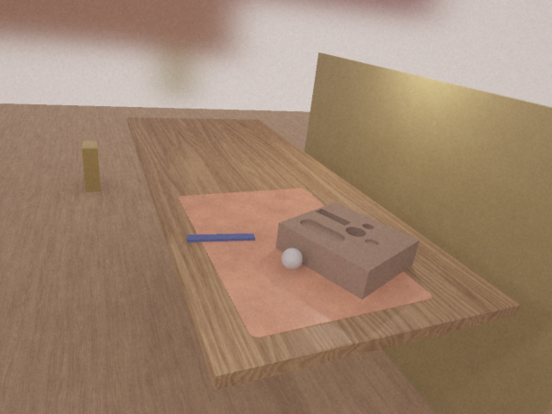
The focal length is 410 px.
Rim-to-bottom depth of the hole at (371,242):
0.2 in
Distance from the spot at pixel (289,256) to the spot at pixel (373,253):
6.0 in
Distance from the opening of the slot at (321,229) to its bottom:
0.3 in
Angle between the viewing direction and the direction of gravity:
66 deg
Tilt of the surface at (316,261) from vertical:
0 deg
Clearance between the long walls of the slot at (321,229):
1.5 in
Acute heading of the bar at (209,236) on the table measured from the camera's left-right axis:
14 deg
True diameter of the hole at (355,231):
1.6 in
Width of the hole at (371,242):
1.0 in
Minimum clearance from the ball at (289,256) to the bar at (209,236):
3.8 in
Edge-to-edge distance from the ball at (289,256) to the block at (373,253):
0.3 in
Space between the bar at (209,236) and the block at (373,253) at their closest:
1.9 in
